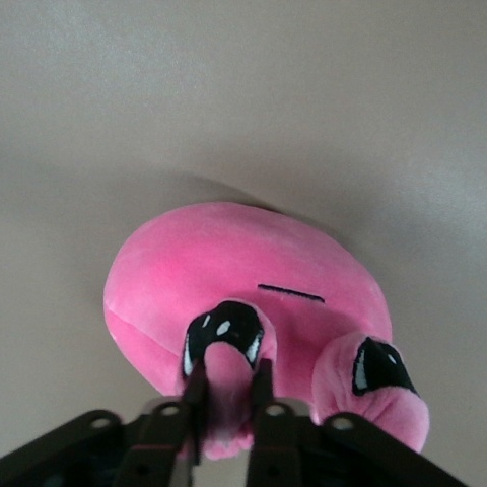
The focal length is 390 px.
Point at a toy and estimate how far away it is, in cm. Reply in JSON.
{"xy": [229, 286], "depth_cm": 18.8}
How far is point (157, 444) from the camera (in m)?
0.097
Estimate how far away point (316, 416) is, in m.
0.177
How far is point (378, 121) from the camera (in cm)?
28.9
